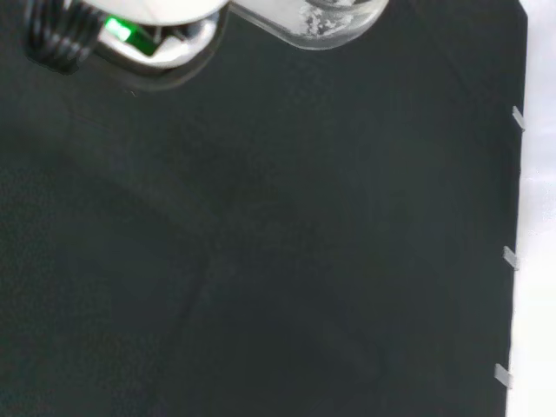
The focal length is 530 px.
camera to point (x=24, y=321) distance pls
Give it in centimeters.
27.9
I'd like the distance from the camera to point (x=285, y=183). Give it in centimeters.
44.0
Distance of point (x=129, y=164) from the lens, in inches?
13.3
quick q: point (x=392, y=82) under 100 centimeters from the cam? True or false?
True.
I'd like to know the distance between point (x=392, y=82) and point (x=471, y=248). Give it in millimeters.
235
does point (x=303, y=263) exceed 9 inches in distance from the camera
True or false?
True.
